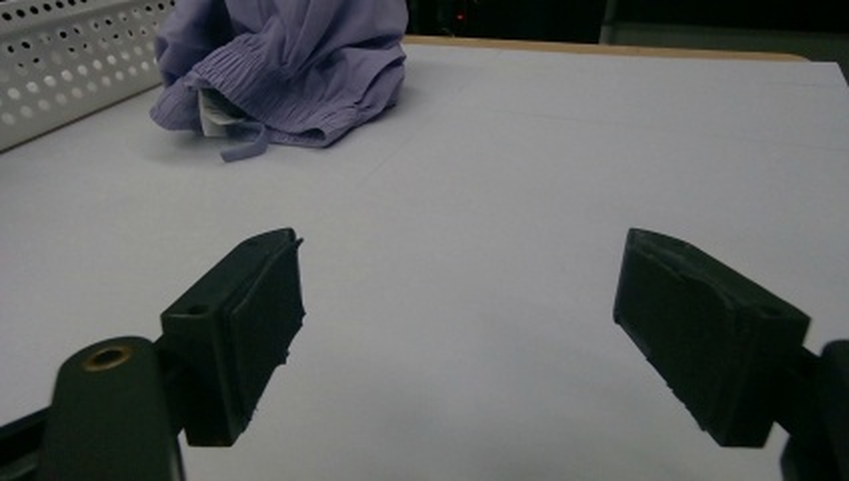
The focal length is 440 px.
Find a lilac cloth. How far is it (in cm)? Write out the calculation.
Location: (299, 57)
Edge pixels: (163, 73), (403, 73)
Size in the image = 403 - 163 = 240 px
Actual size ≈ 18.8 cm
Depth = focal length × actual size / size in the image = 440 × 18.8 / 240 = 34.5 cm
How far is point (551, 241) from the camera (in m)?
0.212
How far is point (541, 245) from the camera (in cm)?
21.0
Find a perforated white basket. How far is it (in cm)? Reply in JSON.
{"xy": [79, 65], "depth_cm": 38.9}
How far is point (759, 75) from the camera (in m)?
0.351
